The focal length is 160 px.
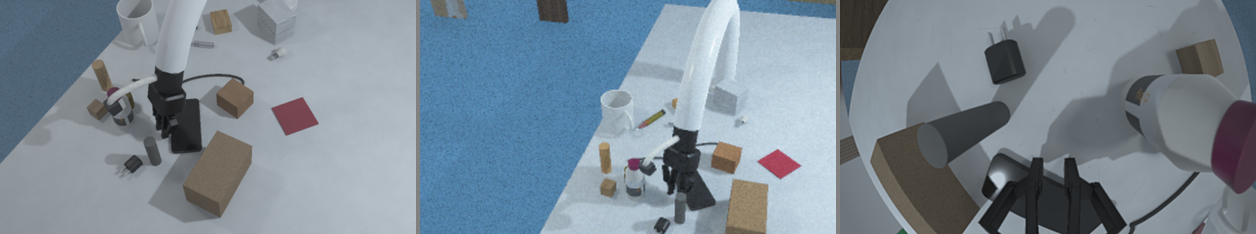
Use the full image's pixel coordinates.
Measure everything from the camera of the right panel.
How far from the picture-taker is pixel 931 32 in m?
0.14

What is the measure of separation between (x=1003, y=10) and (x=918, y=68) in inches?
5.18

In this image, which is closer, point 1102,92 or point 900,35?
point 1102,92

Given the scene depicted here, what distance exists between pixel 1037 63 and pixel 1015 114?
4.9 cm

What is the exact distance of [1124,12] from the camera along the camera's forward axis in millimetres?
109

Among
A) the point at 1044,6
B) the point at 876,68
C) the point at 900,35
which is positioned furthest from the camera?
the point at 876,68

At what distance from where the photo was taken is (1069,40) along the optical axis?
0.404 ft

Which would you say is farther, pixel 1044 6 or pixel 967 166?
pixel 967 166

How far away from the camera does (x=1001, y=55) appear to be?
0.370 ft

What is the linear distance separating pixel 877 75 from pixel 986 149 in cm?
28.3

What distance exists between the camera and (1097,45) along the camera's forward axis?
0.12 m

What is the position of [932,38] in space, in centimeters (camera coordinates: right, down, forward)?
(-13.8, -9.4, 14.2)

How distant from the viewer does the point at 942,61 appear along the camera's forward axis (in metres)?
0.15

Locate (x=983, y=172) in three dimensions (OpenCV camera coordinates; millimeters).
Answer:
(-74, 62, 166)

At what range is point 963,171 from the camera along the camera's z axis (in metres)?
0.17

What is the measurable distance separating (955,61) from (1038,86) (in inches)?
3.73

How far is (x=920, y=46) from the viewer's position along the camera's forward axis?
14.7 centimetres

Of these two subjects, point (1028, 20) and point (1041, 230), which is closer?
point (1028, 20)

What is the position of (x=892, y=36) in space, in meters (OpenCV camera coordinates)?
(-0.255, -0.132, 0.153)

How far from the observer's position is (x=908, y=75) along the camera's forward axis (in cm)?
15.9

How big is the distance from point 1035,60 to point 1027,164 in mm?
97

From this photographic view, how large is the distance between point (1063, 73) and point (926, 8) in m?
0.20

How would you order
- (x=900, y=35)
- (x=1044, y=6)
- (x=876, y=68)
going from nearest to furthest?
(x=1044, y=6) < (x=900, y=35) < (x=876, y=68)
